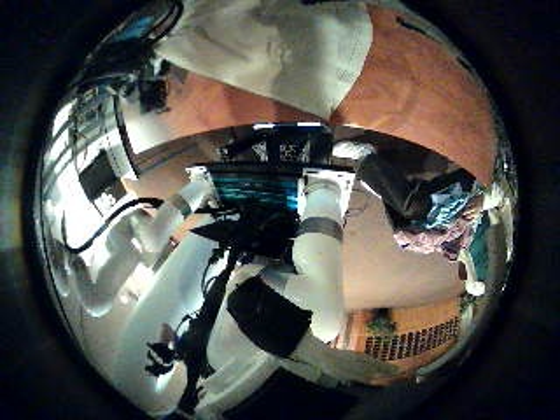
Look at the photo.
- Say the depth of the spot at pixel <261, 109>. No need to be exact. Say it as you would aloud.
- Two hundred twenty-one millimetres.
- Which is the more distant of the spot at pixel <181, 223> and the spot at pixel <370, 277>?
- The spot at pixel <370, 277>.
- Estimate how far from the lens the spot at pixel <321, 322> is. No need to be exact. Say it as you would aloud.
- One hundred fifteen millimetres.
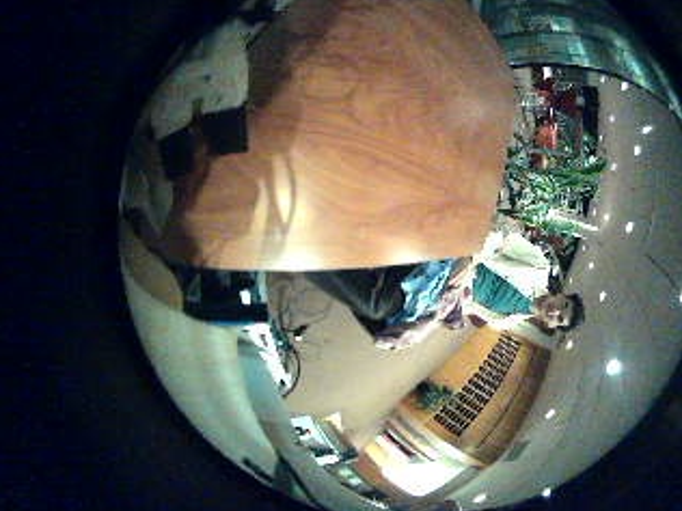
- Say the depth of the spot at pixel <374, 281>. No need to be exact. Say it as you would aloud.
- Five hundred eighty-seven millimetres.
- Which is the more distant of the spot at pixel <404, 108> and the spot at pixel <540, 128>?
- The spot at pixel <540, 128>.
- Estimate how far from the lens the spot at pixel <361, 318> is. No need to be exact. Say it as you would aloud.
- Six hundred sixty-five millimetres.
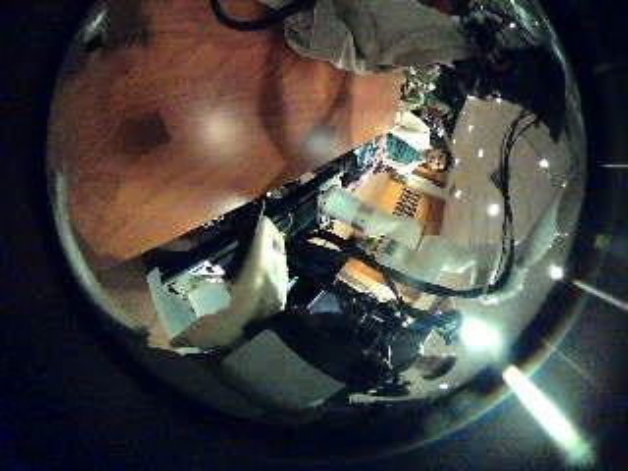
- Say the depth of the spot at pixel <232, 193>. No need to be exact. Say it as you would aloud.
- One hundred seventy-four millimetres.
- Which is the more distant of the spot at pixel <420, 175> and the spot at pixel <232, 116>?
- The spot at pixel <420, 175>.
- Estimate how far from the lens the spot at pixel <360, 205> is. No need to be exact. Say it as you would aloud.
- Four hundred thirty-nine millimetres.
